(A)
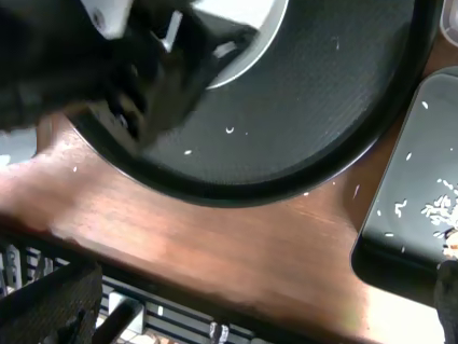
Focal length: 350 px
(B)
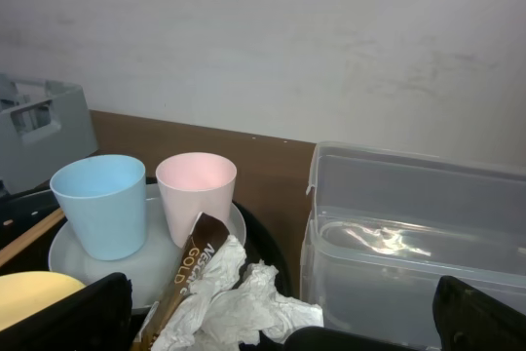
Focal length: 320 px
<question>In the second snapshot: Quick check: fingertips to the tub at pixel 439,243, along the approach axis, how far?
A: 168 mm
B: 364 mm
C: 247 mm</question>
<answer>C</answer>
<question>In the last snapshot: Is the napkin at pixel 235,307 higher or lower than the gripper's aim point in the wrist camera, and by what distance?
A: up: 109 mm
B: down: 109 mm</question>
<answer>B</answer>
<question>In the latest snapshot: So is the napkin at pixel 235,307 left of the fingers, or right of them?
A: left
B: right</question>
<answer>A</answer>
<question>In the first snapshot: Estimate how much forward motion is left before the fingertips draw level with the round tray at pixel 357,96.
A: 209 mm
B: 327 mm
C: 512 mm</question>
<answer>A</answer>
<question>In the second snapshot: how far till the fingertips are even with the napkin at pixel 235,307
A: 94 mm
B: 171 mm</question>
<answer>A</answer>
